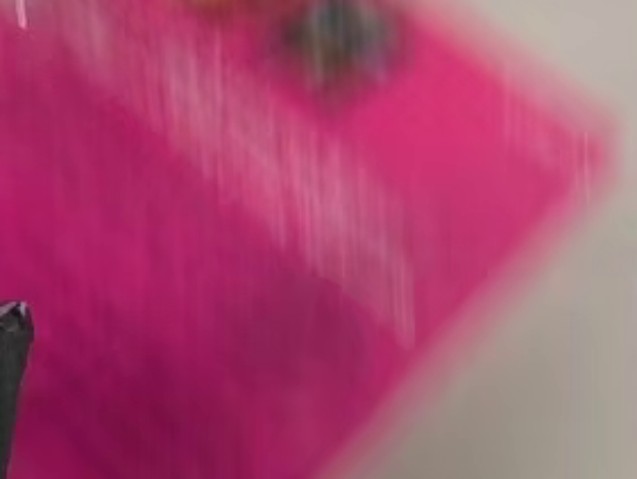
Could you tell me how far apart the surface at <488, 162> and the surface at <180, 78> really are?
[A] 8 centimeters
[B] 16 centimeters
A
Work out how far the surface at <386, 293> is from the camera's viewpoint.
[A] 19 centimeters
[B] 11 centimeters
A
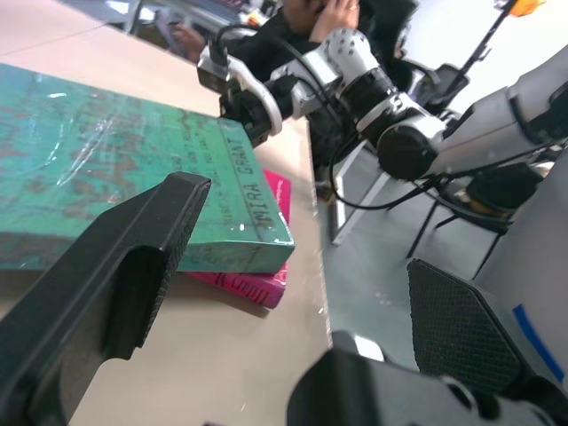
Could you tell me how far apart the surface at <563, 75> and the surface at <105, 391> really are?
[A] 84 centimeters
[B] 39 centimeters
B
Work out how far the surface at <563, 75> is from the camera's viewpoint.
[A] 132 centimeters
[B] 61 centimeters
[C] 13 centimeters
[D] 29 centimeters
D
